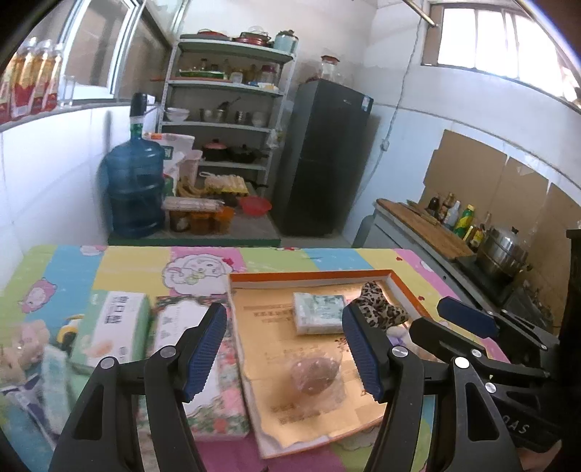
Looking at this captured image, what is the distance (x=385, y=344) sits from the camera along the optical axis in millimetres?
81

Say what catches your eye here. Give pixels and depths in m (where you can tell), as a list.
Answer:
- green-white tissue pack (116, 326): 0.145 m
- floral tissue pack (227, 404): 0.135 m
- white-green tissue pack (320, 317): 0.272 m
- plush bear (21, 359)
- orange-rimmed cardboard tray (308, 278): 0.339 m

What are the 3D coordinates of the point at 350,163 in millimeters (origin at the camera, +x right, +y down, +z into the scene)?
(605, -798, 1947)

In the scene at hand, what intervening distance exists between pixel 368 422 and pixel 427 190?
5.503 feet

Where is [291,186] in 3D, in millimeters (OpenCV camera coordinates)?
(47, -542, 1906)

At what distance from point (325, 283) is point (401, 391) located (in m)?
0.30

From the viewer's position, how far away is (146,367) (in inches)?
2.41

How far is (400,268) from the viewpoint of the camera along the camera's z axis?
0.47m

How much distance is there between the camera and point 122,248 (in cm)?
32.4

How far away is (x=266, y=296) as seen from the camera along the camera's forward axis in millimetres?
314

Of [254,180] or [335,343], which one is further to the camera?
[254,180]

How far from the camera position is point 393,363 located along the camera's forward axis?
7.0cm

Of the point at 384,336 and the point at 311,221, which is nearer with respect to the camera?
the point at 384,336

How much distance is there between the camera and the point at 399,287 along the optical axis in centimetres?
37.0

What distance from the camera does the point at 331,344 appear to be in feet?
0.86

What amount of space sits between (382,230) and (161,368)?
130.6 centimetres

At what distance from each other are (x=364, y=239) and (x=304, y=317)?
129.6 cm

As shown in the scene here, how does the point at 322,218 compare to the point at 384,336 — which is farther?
the point at 322,218
